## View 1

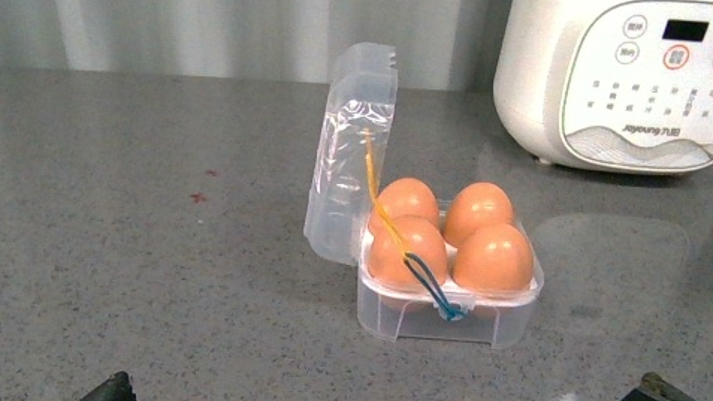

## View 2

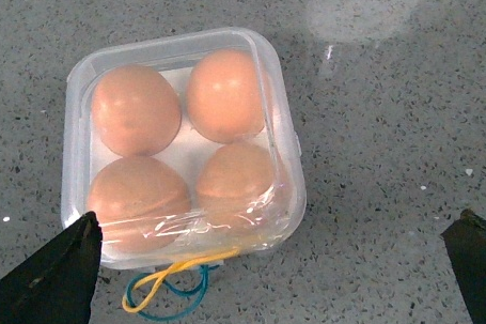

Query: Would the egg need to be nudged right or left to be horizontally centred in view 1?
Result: Left.
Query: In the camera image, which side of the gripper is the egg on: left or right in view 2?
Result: Left.
